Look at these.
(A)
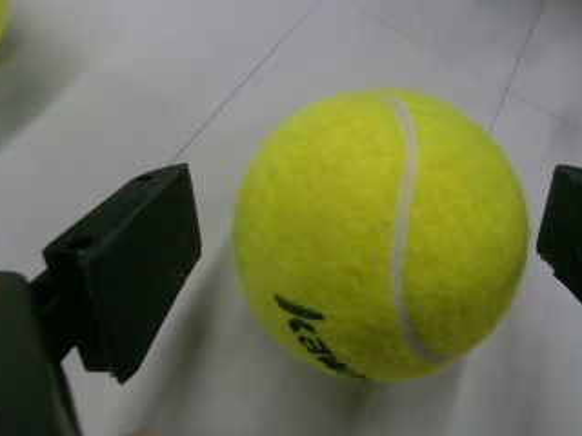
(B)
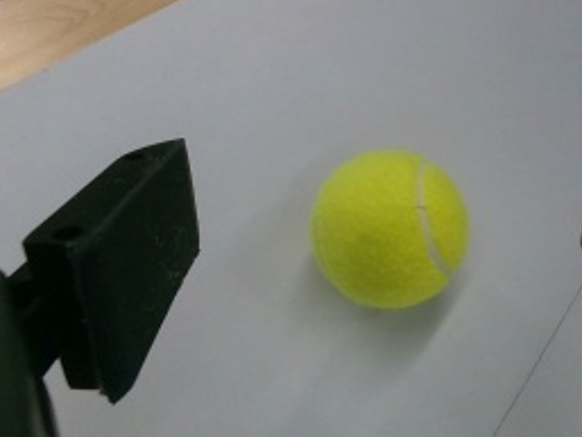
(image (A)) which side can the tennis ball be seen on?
Right
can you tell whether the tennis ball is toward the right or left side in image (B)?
Right
